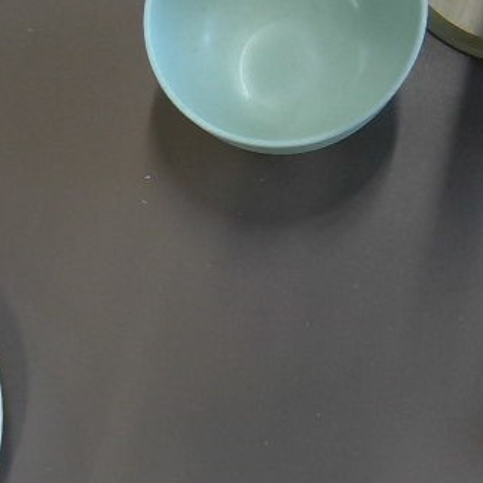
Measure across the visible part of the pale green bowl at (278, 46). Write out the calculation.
Physical span ≈ 12.9 cm
Edge pixels: (147, 51), (418, 51)
Span in pixels = 418 - 147 = 271 px
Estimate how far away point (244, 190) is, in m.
0.375
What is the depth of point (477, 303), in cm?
35.2
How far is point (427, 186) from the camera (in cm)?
36.4
